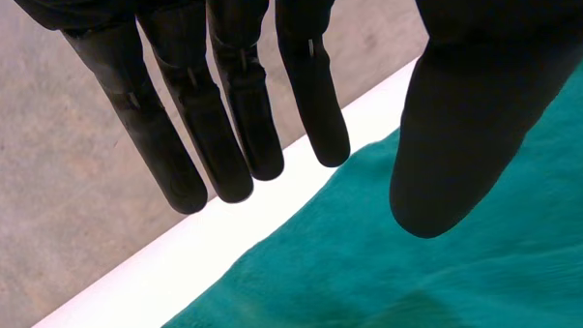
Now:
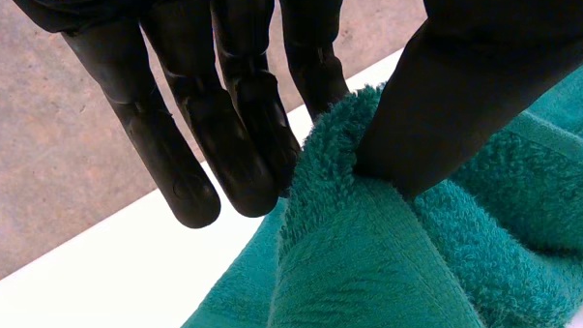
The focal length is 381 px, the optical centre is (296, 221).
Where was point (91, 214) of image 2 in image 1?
[130, 243]
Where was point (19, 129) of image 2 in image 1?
[60, 168]
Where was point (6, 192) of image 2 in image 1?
[51, 228]
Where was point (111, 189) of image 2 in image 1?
[148, 218]
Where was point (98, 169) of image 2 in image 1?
[134, 200]
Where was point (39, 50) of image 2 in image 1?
[73, 93]
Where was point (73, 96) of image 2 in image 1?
[107, 131]
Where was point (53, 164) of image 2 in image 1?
[92, 199]
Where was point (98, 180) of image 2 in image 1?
[134, 210]
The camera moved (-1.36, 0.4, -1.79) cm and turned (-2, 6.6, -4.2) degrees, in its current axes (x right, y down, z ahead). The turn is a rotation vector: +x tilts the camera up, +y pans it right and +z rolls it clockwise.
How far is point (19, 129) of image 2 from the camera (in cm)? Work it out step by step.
Match in image 1: (60, 168)
Lens distortion: small
With the camera's turn undone = (60, 168) rotated by (2, -6.6, 4.2) degrees = (-2, 129)
Parallax in x = -2 − 19 = -21 px
Pixels from centre = -2 − 296 = -298 px
Depth = (focal length × move right − pixels from centre × move ahead) / parallax = (381 × (-1.36) − (-298) × (-1.79)) / (-21) = (-518.16 − 533.42) / (-21) = -1051.58 / (-21) = 50.1 cm
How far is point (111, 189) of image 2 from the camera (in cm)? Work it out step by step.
Match in image 1: (148, 218)
Lens distortion: small
With the camera's turn undone = (148, 218) rotated by (2, -6.6, 4.2) degrees = (96, 191)
Parallax in x = 96 − 111 = -15 px
Pixels from centre = 96 − 296 = -200 px
Depth = (focal length × move right − pixels from centre × move ahead) / parallax = (381 × (-1.36) − (-200) × (-1.79)) / (-15) = (-518.16 − 358) / (-15) = -876.16 / (-15) = 58.4 cm
